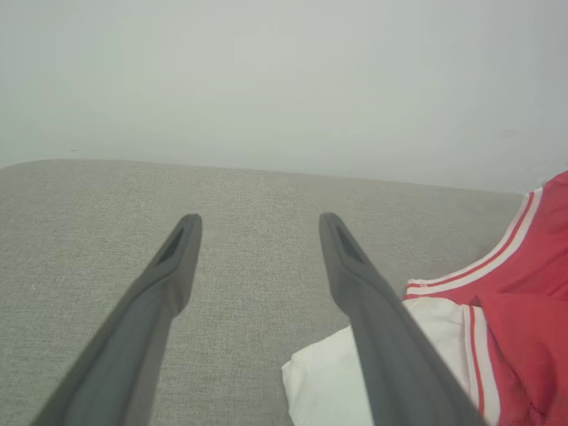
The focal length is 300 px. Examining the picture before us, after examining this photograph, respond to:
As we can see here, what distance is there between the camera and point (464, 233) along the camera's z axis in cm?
36.8

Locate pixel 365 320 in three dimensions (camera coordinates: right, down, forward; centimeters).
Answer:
(1.9, 2.5, 7.1)

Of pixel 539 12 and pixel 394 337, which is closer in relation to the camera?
pixel 394 337

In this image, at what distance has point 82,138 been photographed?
0.562 meters

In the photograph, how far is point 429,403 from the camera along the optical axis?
0.175 feet

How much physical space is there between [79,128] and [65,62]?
0.120 metres

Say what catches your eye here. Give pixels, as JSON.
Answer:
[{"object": "sleeve", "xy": [327, 375]}]

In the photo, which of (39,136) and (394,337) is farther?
(39,136)

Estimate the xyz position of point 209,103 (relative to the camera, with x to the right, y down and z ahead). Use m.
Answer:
(-0.139, -0.206, 0.546)

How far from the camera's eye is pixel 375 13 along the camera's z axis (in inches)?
19.26

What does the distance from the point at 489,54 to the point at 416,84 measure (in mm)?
140

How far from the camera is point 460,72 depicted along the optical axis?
55.5 cm

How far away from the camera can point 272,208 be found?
36.2cm

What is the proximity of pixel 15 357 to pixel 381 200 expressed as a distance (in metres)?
0.399

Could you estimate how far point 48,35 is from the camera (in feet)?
1.504

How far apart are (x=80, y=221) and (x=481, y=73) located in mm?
696

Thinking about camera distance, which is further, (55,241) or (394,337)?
(55,241)

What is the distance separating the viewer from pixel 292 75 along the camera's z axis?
53.2 cm
